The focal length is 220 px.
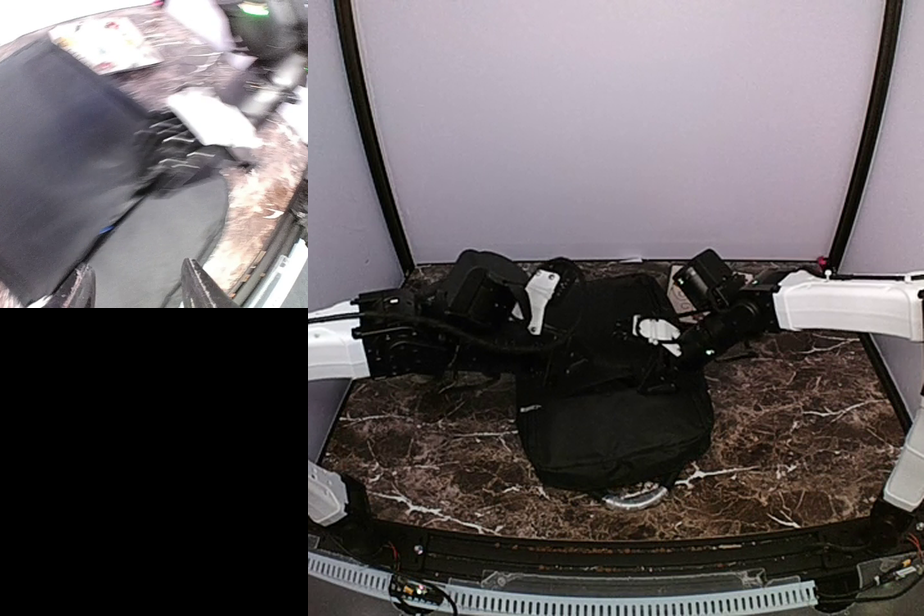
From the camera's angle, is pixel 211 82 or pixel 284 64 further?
pixel 211 82

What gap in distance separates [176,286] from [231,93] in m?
0.209

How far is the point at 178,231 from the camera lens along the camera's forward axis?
23.7 centimetres

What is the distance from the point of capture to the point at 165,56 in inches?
20.69

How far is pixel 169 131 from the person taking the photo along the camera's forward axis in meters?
0.124

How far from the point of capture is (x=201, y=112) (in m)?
0.132

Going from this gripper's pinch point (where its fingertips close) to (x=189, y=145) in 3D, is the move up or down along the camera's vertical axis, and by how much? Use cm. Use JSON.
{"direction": "up", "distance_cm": 5.9}

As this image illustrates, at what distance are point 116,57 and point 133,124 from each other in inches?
9.94

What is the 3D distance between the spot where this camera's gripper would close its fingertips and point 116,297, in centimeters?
14.0

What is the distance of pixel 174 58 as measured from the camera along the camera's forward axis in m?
0.530

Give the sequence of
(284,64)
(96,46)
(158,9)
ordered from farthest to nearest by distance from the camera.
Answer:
1. (158,9)
2. (96,46)
3. (284,64)

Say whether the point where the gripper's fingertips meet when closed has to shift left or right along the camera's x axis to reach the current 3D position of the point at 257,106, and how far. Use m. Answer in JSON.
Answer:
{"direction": "right", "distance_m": 0.093}

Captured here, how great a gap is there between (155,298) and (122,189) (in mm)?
129

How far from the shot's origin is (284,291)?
0.327 m

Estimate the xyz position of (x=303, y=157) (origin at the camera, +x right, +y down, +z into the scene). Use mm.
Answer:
(418, 9, 521)

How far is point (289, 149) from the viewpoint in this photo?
513 mm

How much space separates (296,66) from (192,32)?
57.0 cm

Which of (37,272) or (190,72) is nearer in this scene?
(37,272)

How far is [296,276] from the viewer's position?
1.146ft

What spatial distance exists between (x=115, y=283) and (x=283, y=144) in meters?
0.515

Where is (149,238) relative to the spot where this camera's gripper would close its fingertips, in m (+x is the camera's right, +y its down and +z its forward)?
(0.002, 0.036, 0.132)

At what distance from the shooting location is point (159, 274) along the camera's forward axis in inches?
8.50

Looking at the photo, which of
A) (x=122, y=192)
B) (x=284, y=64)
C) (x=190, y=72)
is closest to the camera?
(x=284, y=64)

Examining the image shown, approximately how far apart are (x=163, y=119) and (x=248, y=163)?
0.089 metres

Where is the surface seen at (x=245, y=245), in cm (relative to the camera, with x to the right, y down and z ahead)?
(16.8, 16.4, 35.4)

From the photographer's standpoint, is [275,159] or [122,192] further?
[275,159]

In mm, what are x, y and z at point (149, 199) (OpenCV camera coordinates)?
(-4, 50, 239)
